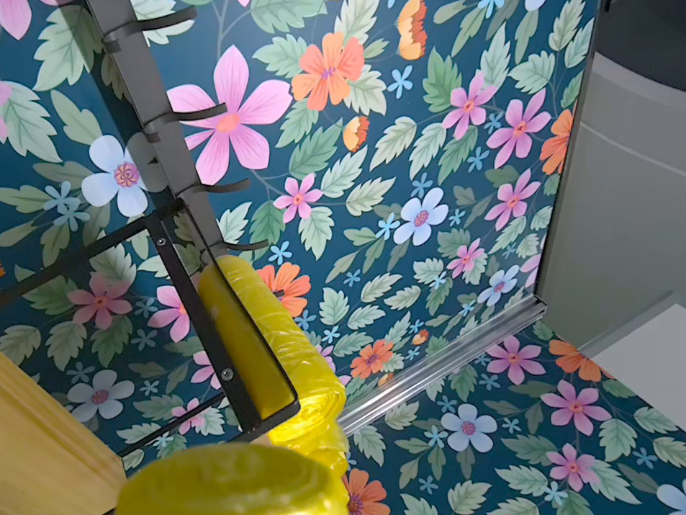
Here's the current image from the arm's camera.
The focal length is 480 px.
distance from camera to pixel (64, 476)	37 cm
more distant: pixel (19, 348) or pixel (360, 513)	Pixel (360, 513)
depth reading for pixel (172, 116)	41 cm
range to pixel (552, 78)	71 cm
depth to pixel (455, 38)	59 cm
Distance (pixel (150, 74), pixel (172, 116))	4 cm
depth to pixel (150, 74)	39 cm
